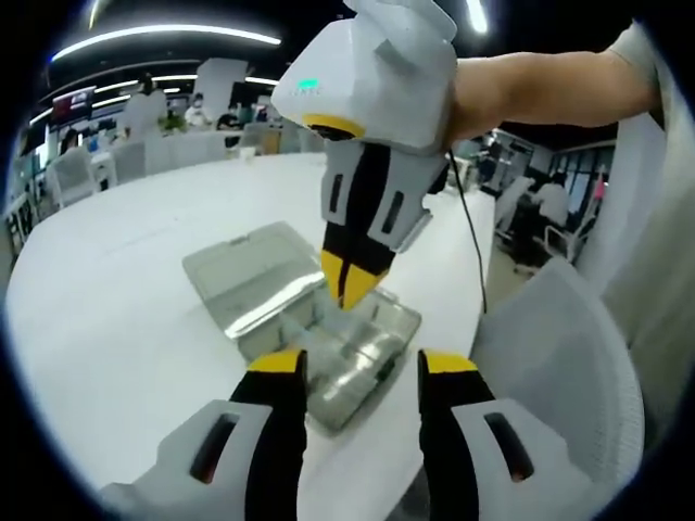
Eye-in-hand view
Between the spot at (328, 447) and the spot at (508, 309), the one that comes first in depth is the spot at (328, 447).
The segment joining the spot at (216, 227) and the spot at (328, 447) has a length of 44 cm.
In terms of distance to the camera, between the spot at (165, 214) and the spot at (281, 242) the larger belongs to the spot at (165, 214).
Between the spot at (508, 309) and the spot at (343, 214), the distance is 29 cm.
